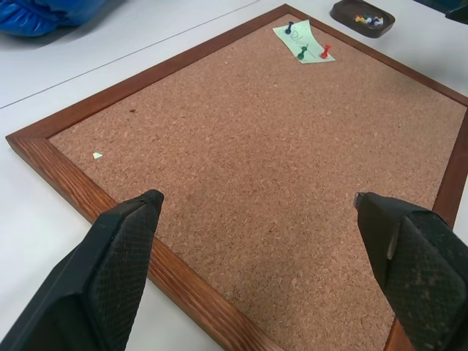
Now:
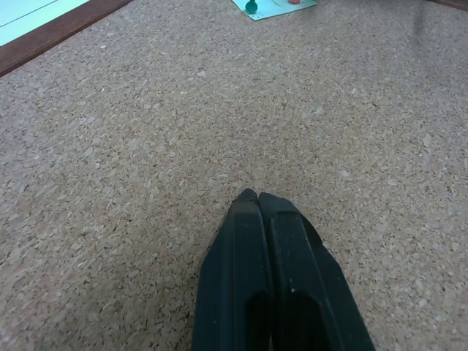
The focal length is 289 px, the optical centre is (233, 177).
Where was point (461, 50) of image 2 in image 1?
[404, 98]
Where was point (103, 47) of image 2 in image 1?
[226, 63]
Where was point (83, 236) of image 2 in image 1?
[230, 139]
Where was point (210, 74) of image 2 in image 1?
[279, 86]
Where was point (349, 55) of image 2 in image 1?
[347, 90]
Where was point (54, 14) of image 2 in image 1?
[194, 39]
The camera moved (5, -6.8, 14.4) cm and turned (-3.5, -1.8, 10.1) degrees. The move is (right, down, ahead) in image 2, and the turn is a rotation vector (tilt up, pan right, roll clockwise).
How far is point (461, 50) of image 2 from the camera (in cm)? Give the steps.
In image 1: (404, 98)
Lens distortion: too large to triangulate
Depth ≈ 16.8 cm
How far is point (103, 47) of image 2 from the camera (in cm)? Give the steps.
In image 1: (226, 63)
Lens distortion: small
Corrected for the turn = (226, 63) rotated by (3.5, 1.8, -10.1) degrees = (213, 45)
Shift in x = 213 - 103 = 110 px
Pixels from centre = 213 - 233 = -20 px
Depth = (focal length × move right - pixels from centre × move ahead) / shift = (289 × 5 - (-20) × 14.4) / 110 = (1445 - (-288)) / 110 = 1733 / 110 = 15.8 cm
